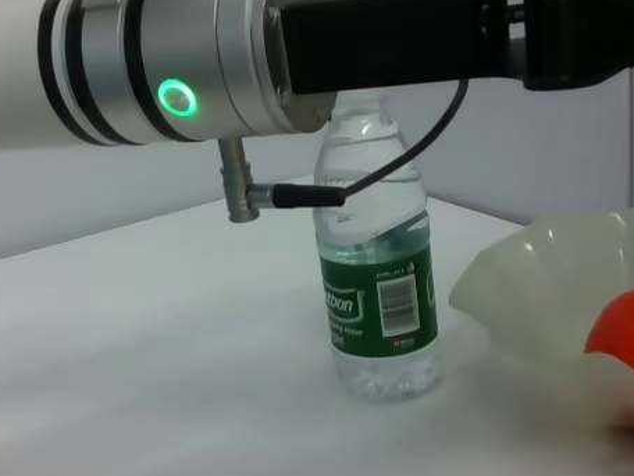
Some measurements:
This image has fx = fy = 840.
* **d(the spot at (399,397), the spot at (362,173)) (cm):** 12.4
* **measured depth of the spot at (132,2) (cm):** 29.0
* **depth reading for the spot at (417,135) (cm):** 79.6
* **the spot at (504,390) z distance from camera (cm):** 45.3
